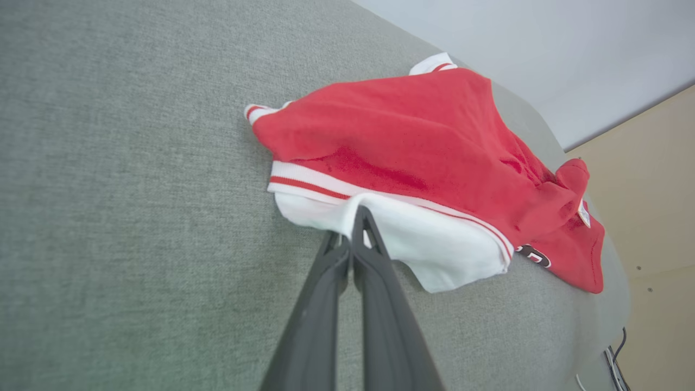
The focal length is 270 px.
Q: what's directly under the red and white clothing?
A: a grey fabric-like surface
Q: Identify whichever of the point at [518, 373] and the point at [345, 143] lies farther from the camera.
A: the point at [518, 373]
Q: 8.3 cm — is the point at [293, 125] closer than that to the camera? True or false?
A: false
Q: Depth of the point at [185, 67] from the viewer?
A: 13.9 cm
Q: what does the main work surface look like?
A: It's a grey, finely textured surface that looks like fabric.
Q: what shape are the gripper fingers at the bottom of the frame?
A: long, narrow and tapered
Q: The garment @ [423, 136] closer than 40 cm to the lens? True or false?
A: true
